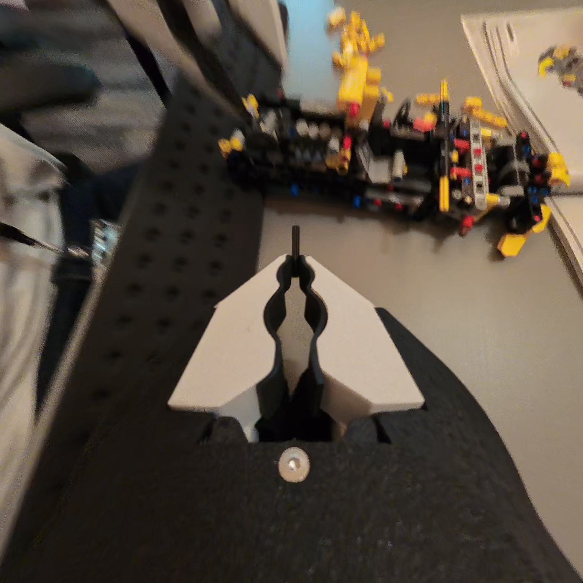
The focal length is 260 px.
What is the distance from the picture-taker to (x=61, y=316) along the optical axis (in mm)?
244

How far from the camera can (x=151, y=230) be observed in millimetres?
190

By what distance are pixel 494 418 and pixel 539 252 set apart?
0.127 m

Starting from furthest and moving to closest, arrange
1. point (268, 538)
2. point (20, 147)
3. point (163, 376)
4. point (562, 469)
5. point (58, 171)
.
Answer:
point (58, 171)
point (20, 147)
point (562, 469)
point (163, 376)
point (268, 538)

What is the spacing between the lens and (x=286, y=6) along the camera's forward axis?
33.3cm

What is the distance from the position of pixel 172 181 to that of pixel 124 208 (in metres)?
0.159

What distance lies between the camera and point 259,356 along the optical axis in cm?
7.7

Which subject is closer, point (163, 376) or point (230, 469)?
point (230, 469)

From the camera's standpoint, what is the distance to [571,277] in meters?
0.179

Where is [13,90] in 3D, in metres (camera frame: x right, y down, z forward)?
(-0.353, -0.257, 0.335)

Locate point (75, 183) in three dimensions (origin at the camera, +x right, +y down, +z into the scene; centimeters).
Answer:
(-28.5, -14.4, 34.9)

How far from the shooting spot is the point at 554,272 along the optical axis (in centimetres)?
18.1

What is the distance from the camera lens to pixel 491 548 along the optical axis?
0.132 feet

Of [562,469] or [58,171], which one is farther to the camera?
[58,171]

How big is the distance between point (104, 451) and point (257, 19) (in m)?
0.156

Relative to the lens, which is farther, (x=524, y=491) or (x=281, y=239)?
(x=281, y=239)

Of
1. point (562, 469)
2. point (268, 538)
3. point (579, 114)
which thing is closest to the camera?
point (268, 538)

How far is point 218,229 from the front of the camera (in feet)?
0.630

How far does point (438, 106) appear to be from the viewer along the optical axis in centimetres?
18.7

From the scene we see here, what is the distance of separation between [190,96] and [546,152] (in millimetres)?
305

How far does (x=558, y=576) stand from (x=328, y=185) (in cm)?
20.0

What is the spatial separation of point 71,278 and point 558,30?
574 mm

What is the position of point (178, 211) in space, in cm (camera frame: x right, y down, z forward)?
(-8.4, -6.0, 19.6)
